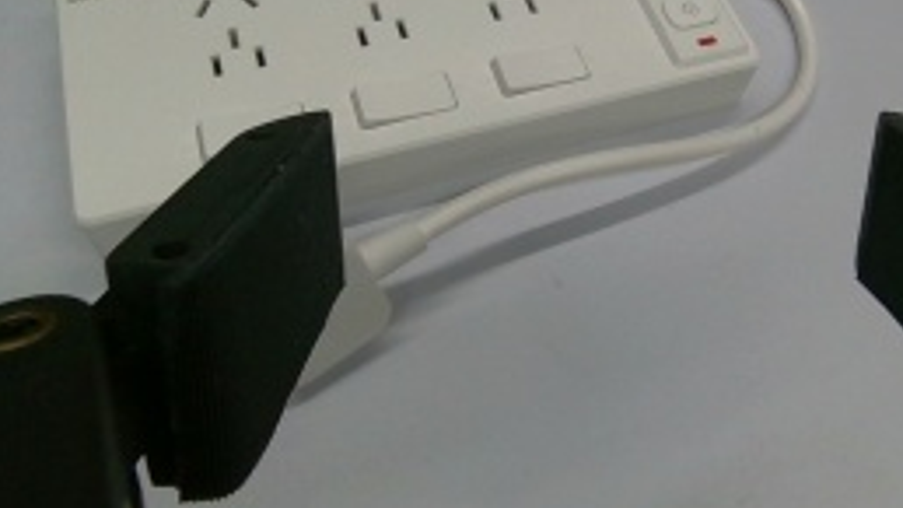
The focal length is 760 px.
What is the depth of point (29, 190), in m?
0.221
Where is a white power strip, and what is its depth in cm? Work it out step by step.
Pixel: (390, 40)
Edges: (66, 120), (737, 15)
Apparent size = √((737 − 66)² + (120 − 15)²) = 679 px
Real size ≈ 20.8 cm
Distance = focal length × real size ÷ apparent size = 760 × 20.8 ÷ 679 = 23.3 cm
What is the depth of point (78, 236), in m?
0.216
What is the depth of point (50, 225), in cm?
21.7
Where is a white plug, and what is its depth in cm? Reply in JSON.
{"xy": [369, 289], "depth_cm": 19.7}
